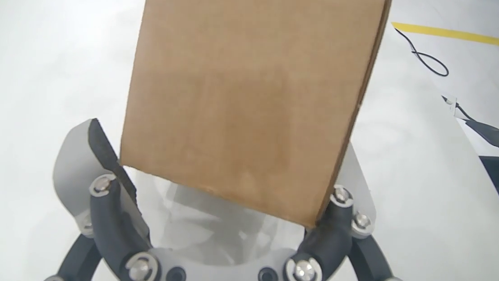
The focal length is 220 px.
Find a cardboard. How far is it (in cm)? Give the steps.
Pixel: (249, 82)
Edges: (136, 54), (358, 108)
Apparent span = √((358 - 136)² + (108 - 54)²) = 228 px
True span ≈ 8.6 cm
Distance from the camera = focal length · true span / apparent span = 220 · 8.6 / 228 = 8.3 cm
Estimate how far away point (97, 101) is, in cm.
19.6
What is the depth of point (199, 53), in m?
0.081
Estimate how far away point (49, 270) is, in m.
0.122
